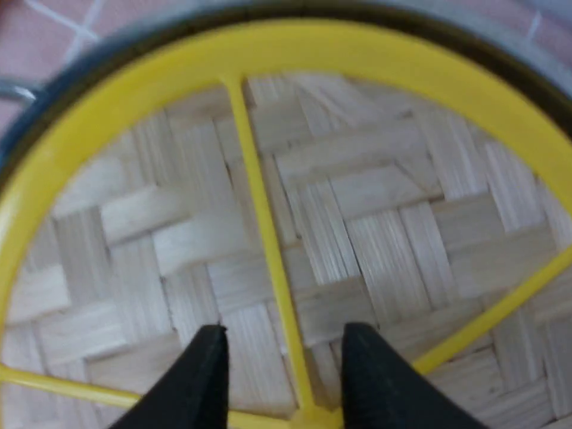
Which is closer to where the photo was taken from, pixel (220, 317) or pixel (195, 341)? Closer: pixel (195, 341)
How far into the scene is pixel (9, 110), counting from the camera? 11.8 inches.
Which is further into the scene, pixel (163, 408) or pixel (376, 345)? Pixel (376, 345) is further.
Guess how far pixel (165, 381) is from the lens. It's 3.5 inches away.
Tell me how far it is between pixel (195, 341) and pixel (376, 345). The distance is about 1.4 inches.
From where this photo was taken, how far away is pixel (369, 339)? Looks like 4.1 inches.
